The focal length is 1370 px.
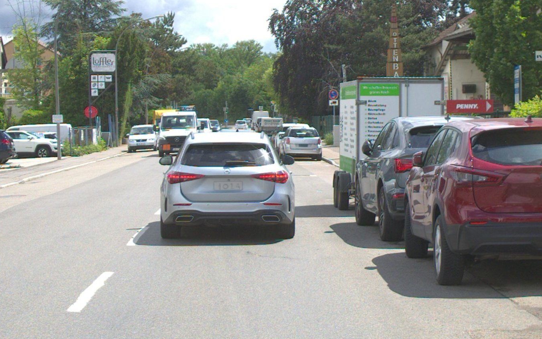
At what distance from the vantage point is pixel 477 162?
12.7 metres

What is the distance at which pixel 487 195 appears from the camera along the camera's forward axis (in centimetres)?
1250

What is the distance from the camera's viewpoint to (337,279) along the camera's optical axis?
47.0 feet

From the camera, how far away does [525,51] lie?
41463 millimetres

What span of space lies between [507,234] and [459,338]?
2457 millimetres

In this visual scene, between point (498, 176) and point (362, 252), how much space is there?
4.67 m

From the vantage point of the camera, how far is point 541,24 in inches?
1642

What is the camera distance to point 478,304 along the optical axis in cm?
1211

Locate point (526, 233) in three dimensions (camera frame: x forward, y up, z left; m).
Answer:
(12.41, -0.57, -2.31)

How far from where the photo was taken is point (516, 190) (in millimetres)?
12436

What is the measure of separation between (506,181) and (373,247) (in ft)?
17.6

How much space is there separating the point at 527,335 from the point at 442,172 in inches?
167

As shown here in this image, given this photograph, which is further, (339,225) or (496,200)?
(339,225)

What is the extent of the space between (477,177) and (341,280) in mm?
2149

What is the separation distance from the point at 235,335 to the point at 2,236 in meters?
10.5

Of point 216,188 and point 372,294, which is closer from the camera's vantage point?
point 372,294

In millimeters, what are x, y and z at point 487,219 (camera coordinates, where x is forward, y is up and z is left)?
(12505, -450, -1974)

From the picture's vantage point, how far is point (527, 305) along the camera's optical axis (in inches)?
473

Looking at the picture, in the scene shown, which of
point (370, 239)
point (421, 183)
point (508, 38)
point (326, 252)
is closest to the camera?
point (421, 183)

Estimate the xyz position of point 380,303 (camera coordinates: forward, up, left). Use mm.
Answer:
(12201, -1183, -970)

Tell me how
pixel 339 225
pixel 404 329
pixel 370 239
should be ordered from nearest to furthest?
pixel 404 329
pixel 370 239
pixel 339 225

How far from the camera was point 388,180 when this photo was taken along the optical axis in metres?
18.4

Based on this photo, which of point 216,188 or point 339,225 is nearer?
point 216,188
